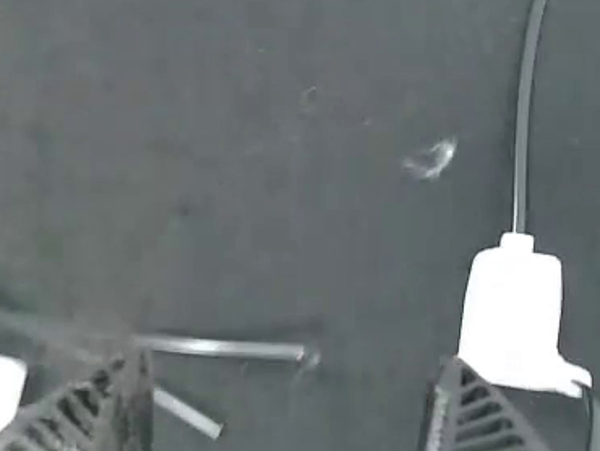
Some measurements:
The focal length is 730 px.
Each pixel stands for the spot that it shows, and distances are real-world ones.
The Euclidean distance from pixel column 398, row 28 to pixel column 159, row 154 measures 0.107 metres.
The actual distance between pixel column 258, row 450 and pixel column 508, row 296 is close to 0.109 metres.
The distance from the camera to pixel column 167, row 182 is 0.281 metres.
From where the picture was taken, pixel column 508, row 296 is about 0.282 metres away.
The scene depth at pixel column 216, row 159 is 0.285 metres.
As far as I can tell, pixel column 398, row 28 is 0.301 metres from the camera.
